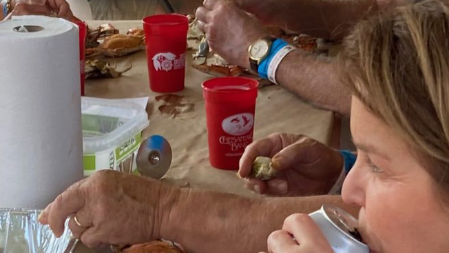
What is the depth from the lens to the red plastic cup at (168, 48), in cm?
335.5
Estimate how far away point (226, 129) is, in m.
2.770
